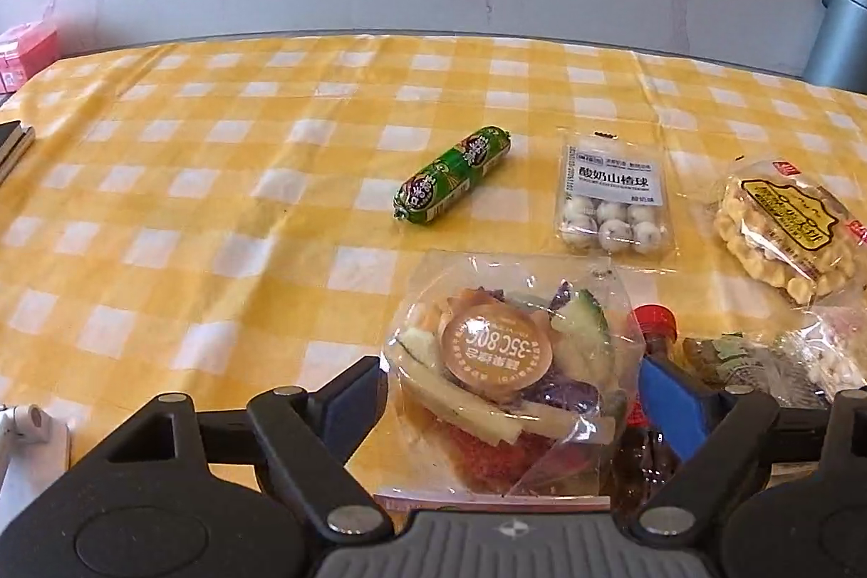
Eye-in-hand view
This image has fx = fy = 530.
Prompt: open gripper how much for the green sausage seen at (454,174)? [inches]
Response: 0.9 in wide.

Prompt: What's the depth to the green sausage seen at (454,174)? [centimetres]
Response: Its depth is about 26.8 cm.

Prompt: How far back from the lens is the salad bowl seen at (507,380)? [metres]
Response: Roughly 0.139 m from the viewpoint.

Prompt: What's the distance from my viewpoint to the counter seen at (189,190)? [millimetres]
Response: 270 mm, roughly.

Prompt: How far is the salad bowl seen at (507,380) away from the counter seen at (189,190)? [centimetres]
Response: Roughly 23.8 cm in a straight line.

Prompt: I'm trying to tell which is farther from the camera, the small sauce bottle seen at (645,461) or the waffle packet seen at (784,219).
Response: The waffle packet is the more distant one.

